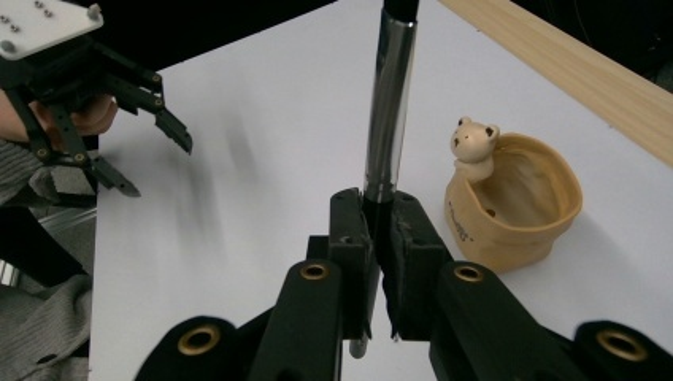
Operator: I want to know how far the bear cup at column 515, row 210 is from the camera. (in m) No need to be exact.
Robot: 0.27
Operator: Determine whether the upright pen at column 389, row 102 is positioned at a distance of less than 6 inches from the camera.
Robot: yes
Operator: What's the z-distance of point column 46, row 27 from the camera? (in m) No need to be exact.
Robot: 0.23
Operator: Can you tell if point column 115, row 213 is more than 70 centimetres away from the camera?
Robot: no
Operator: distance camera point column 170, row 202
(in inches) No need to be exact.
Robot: 15
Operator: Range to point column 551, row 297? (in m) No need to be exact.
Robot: 0.24
